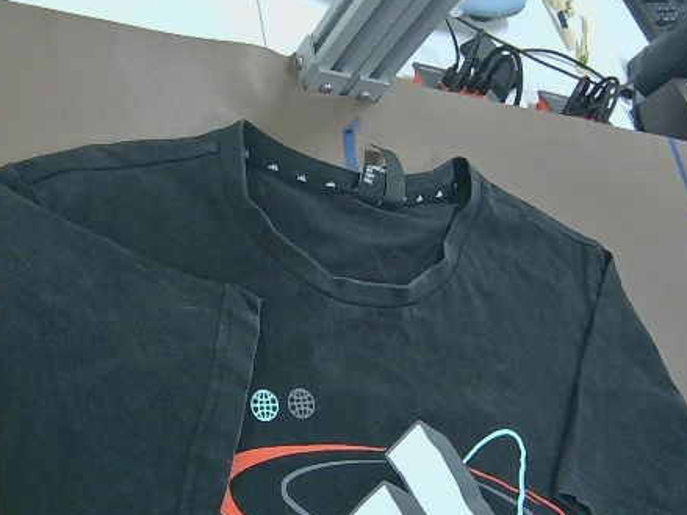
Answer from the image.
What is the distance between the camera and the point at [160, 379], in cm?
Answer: 38.0cm.
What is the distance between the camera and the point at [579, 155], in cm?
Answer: 66.7cm.
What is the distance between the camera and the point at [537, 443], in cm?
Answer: 49.1cm.
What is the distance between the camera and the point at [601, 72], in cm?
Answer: 96.0cm.
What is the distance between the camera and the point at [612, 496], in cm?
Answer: 49.4cm.
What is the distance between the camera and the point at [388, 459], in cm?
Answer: 42.9cm.
